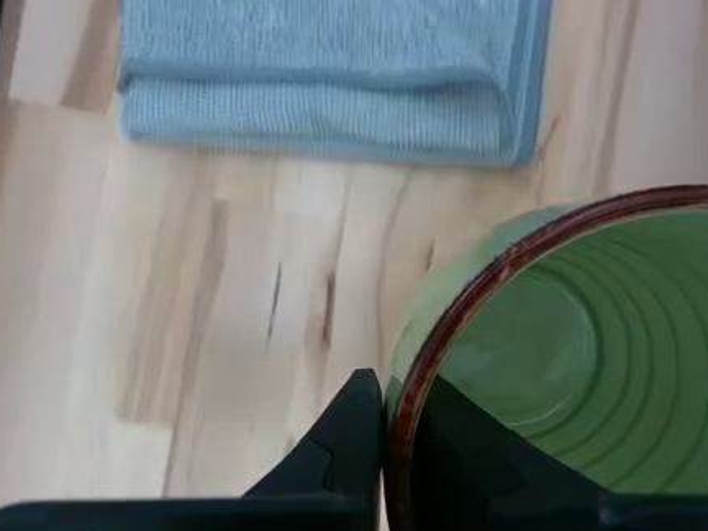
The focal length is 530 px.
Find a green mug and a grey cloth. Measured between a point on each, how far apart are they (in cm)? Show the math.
Green mug: pixel (639, 325), depth ≈ 13.4 cm
Grey cloth: pixel (344, 79), depth ≈ 18.8 cm
Gap in the image plane ≈ 11.3 cm
Depth gap = 18.8 - 13.4 = 5.4 cm
Total distance = √(gap in the image plane² + depth gap²) = √(11.3² + 5.4²) = 12.5 cm
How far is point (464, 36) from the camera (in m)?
0.185
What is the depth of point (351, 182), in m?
0.207
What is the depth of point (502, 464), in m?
0.066
